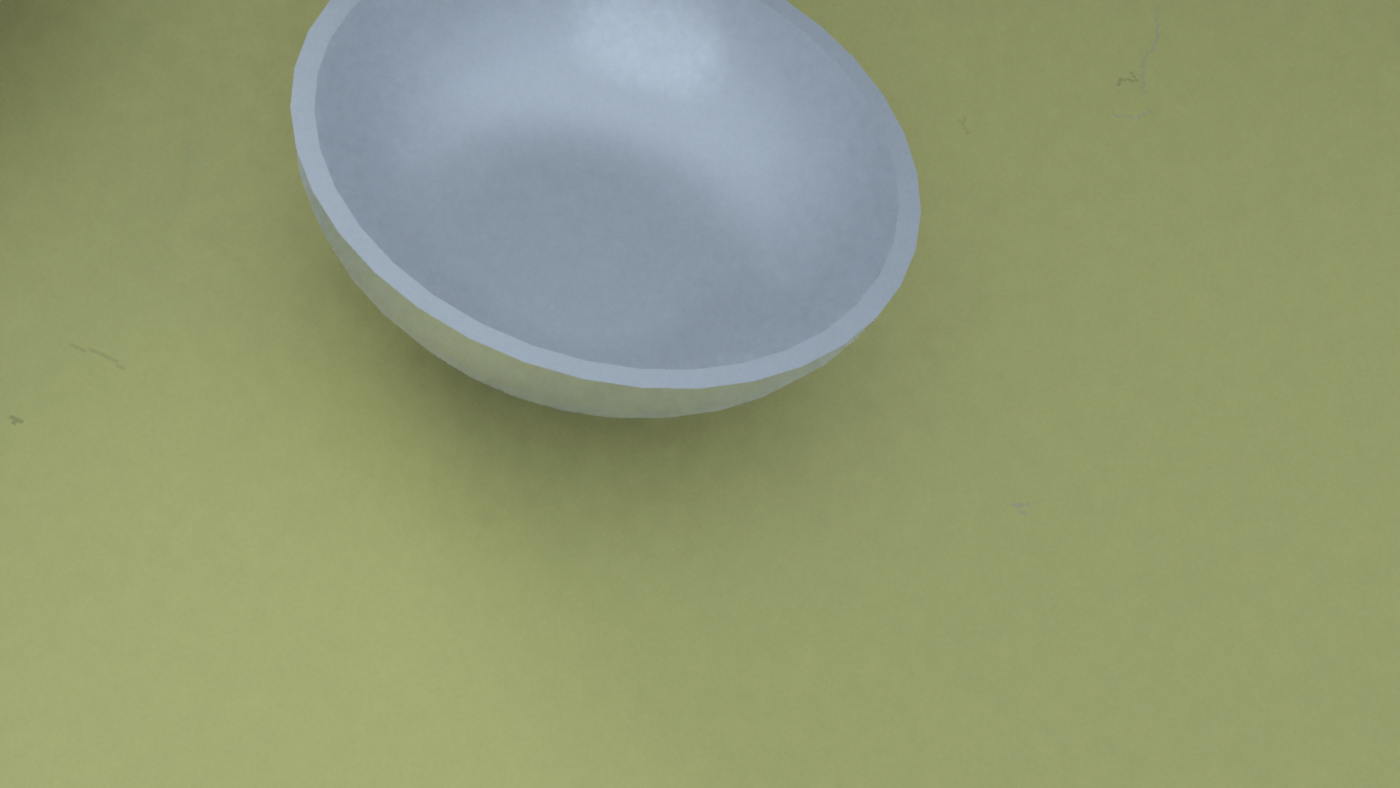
### What's the camera's distance to the bowl located at [607, 191]? Answer in a sentence.
It's about 15.6 inches away.

### What's the depth of the surface at [1034, 483] in this frame? Answer in a sentence.
The camera is 15.3 inches from the surface at [1034, 483].

### Length of the straight line joining the bowl located at [607, 191] and the surface at [798, 167]? Tell me briefly.
Close to 1.0 inches.

### Could you estimate how far the surface at [701, 706] is from the camera? Tell me briefly.
Depth: 13.8 inches.

### Can you tell how far the surface at [845, 99] is from the camera? Tell me briefly.
Roughly 15.5 inches from the viewpoint.

